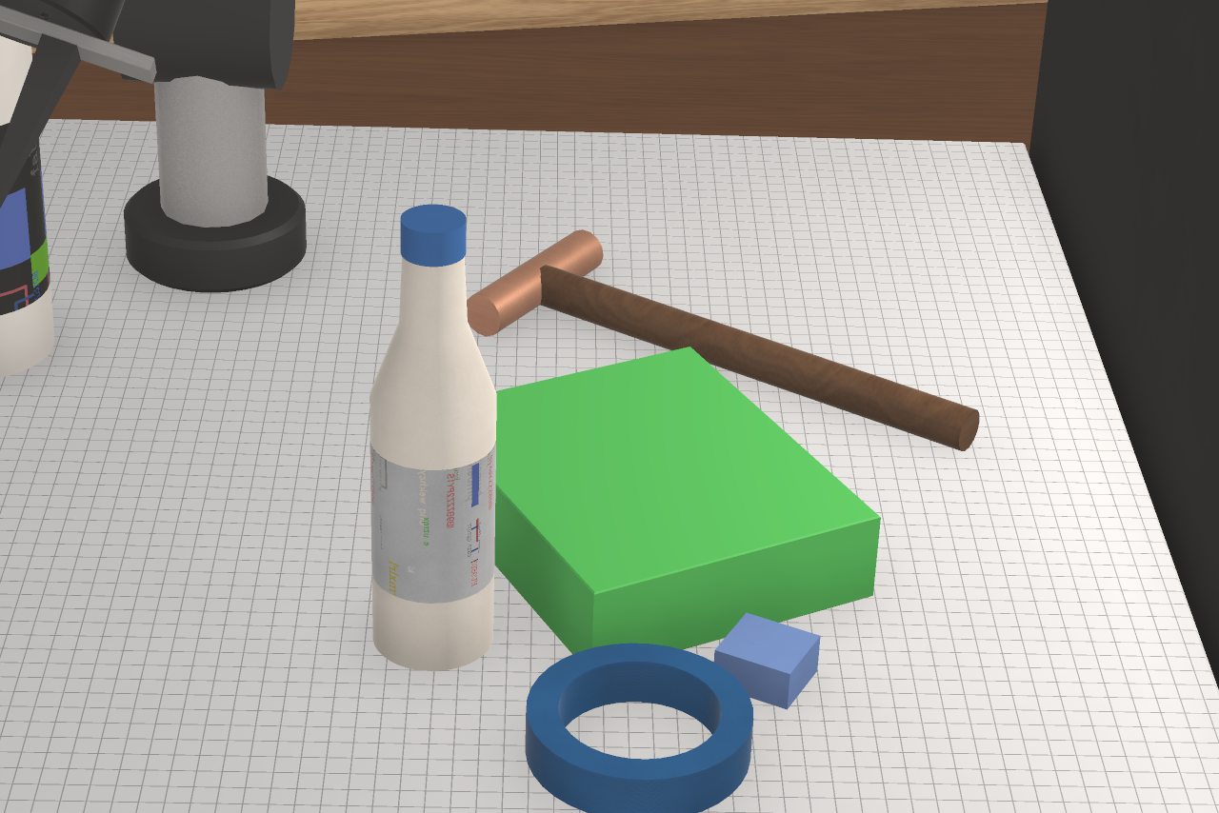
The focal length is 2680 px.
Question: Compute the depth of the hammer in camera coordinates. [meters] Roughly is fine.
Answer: The depth is 1.6 metres.

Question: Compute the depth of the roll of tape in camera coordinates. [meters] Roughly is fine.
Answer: The depth is 1.3 metres.

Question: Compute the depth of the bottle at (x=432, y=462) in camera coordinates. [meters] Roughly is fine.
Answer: The depth is 1.3 metres.

